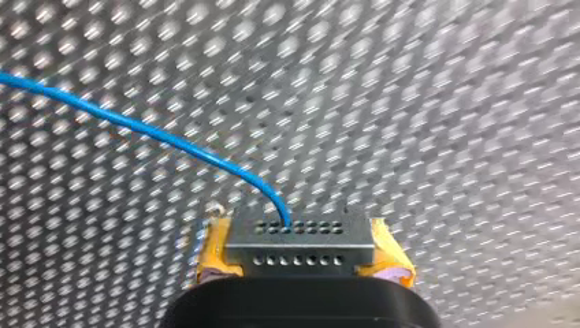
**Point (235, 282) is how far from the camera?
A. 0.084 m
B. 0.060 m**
A. 0.084 m

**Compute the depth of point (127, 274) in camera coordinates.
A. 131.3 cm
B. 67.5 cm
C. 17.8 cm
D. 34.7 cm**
D. 34.7 cm

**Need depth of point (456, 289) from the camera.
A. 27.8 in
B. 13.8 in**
B. 13.8 in

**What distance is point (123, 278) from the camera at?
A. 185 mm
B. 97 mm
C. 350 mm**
C. 350 mm

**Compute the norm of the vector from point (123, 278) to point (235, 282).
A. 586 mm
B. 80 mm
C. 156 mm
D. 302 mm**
D. 302 mm

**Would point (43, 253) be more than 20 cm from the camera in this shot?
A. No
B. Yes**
B. Yes

